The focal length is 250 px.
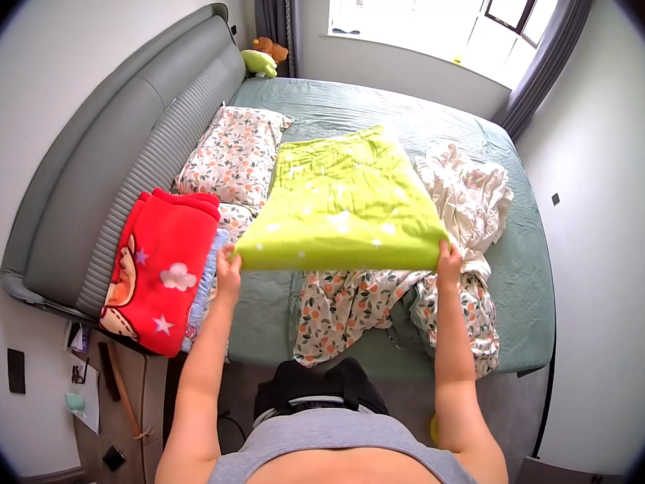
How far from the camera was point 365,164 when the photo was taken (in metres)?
0.744

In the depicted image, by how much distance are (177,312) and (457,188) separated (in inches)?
50.87

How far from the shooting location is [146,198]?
2.506 feet

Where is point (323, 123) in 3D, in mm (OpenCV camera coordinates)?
(7, -699, 1349)

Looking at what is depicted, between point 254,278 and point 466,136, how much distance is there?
66.51 inches

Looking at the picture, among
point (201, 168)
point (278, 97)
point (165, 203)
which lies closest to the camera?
point (165, 203)

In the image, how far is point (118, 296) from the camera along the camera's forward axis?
0.604 m

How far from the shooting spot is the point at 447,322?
0.429 metres

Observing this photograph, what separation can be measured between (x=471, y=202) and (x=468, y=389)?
95.1 cm

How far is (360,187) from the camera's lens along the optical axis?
0.674 metres

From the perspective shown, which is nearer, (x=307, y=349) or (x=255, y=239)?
(x=255, y=239)

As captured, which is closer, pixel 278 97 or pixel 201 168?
pixel 201 168

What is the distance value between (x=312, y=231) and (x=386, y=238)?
0.167 metres

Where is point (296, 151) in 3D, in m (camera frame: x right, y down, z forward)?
(-0.100, -0.357, 0.934)

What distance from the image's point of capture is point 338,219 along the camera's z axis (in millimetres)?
596

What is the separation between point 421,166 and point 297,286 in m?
0.863

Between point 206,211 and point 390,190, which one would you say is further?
point 206,211

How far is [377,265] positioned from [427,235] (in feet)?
0.449

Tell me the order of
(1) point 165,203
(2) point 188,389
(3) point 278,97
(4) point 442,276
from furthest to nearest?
(3) point 278,97
(1) point 165,203
(4) point 442,276
(2) point 188,389

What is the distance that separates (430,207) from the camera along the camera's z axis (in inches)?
23.19

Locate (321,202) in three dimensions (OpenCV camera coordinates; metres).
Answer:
(-0.003, -0.106, 0.664)

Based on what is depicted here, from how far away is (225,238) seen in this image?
0.915 meters

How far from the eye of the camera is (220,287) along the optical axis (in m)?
0.487
